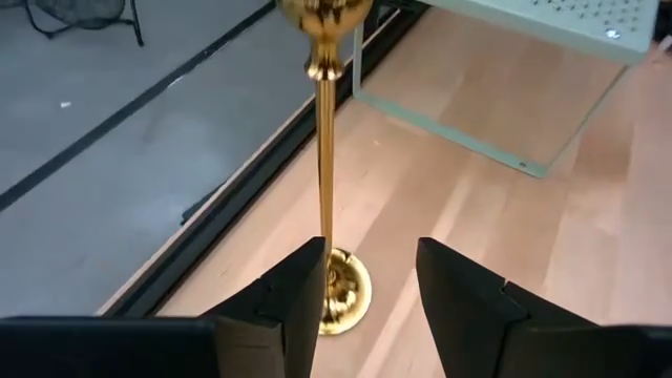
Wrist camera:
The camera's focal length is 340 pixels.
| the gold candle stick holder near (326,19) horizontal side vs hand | Left |
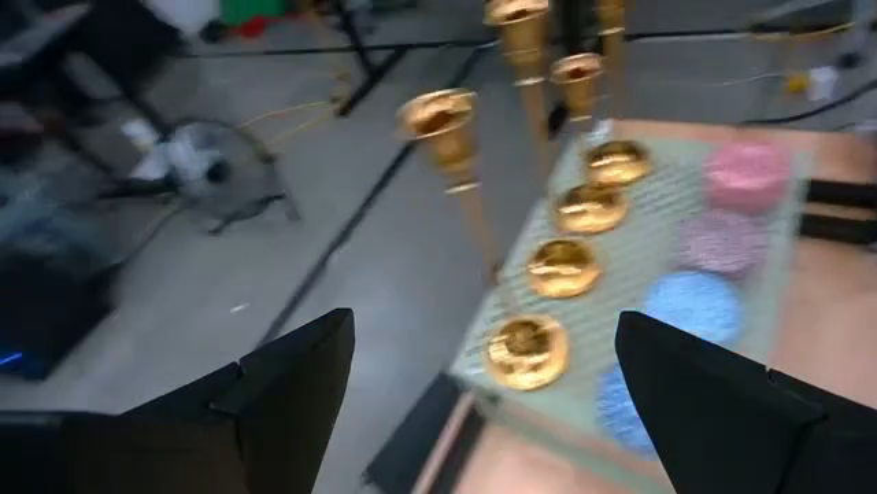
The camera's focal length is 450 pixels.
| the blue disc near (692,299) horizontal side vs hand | Right |
